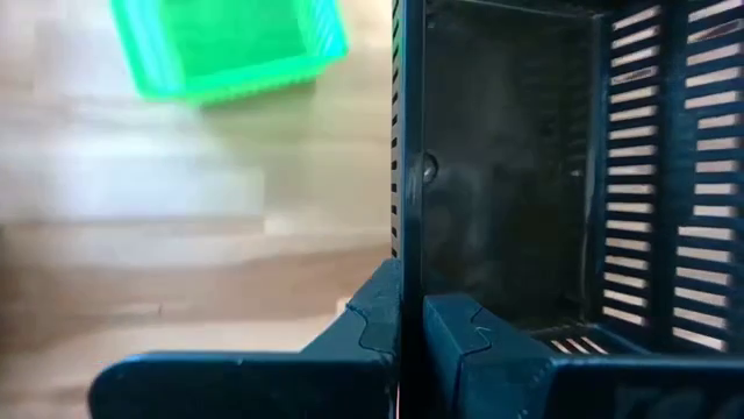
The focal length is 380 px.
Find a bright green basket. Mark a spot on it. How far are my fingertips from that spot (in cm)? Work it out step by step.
Where the fingertips would meet: pixel (409, 279), depth ≈ 11.0 cm
Bright green basket: pixel (215, 50), depth ≈ 25.3 cm
Ahead = object depth − fingertip depth = 25.3 − 11.0 = 14.3 cm
Right of the fingertips ≈ -11.8 cm
Down from the fingertips ≈ -12.9 cm
Straight-line distance = √(ahead² + right² + down²) = √(14.3² + (-11.8)² + (-12.9)²) = 22.6 cm
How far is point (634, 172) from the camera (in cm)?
17.7
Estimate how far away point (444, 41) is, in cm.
16.6
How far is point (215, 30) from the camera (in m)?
0.25
